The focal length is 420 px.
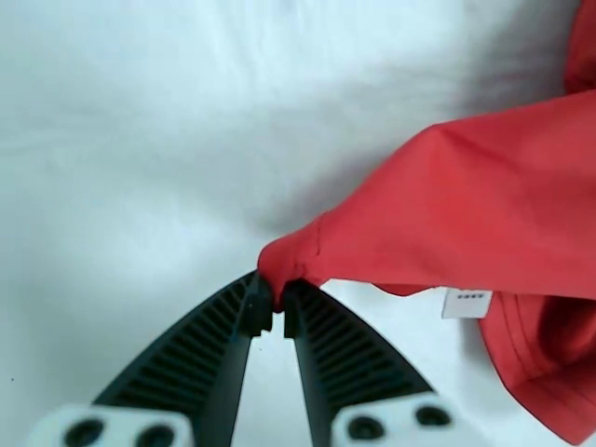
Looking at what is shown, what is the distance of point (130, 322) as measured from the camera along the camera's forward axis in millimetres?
192

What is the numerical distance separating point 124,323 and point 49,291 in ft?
0.11

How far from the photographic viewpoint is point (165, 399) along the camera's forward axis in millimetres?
82

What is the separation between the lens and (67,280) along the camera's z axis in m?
0.18

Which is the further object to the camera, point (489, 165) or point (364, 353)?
point (489, 165)

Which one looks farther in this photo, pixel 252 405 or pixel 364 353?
pixel 252 405

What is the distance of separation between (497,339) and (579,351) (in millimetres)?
35

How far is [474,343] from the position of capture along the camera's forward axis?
0.19m

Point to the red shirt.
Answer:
(466, 214)

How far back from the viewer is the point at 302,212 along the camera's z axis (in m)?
0.17

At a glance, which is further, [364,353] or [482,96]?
[482,96]

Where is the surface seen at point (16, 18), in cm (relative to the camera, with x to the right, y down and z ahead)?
(-9.9, -7.3, 14.8)

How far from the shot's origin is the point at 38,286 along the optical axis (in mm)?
187

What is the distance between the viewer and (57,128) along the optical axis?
6.34 inches

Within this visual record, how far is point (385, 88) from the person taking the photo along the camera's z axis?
152 mm

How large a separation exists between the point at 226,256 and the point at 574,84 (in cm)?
14.5

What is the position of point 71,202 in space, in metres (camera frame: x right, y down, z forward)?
(-0.092, -0.009, 0.172)

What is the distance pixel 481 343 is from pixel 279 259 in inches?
4.43
